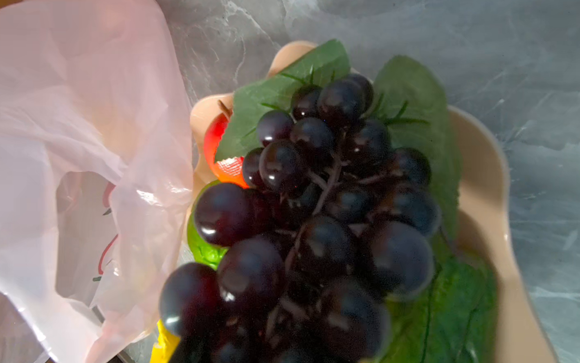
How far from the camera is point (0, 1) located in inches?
20.17

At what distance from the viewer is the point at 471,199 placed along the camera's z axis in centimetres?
12.4

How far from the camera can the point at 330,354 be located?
0.07 m

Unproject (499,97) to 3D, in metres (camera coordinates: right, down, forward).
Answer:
(0.116, -0.045, 0.162)

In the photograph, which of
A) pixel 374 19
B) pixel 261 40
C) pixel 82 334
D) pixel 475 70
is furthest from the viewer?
pixel 261 40

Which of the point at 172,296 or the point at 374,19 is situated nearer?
the point at 172,296

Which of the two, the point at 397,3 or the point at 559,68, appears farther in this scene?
the point at 397,3

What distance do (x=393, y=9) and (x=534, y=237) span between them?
0.15 meters

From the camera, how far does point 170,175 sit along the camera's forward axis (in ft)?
0.62

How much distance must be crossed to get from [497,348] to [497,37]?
145 mm

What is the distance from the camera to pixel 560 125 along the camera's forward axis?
5.97 inches

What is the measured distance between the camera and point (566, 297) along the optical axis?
16.2 cm

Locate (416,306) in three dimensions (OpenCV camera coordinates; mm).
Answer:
(55, 51, 132)

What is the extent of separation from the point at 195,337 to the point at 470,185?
117 mm

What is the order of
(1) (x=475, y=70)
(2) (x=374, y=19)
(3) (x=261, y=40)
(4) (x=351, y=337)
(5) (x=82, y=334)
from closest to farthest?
1. (4) (x=351, y=337)
2. (5) (x=82, y=334)
3. (1) (x=475, y=70)
4. (2) (x=374, y=19)
5. (3) (x=261, y=40)

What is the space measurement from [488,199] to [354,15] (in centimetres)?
14.7

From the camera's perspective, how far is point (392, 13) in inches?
7.24

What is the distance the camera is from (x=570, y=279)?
160 mm

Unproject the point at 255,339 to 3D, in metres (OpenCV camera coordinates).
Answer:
(-0.010, 0.038, 0.074)

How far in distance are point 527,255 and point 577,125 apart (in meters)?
0.07

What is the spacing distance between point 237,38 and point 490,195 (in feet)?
0.78

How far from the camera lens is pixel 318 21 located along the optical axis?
0.697 ft

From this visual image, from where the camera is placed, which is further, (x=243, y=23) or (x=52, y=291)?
(x=243, y=23)
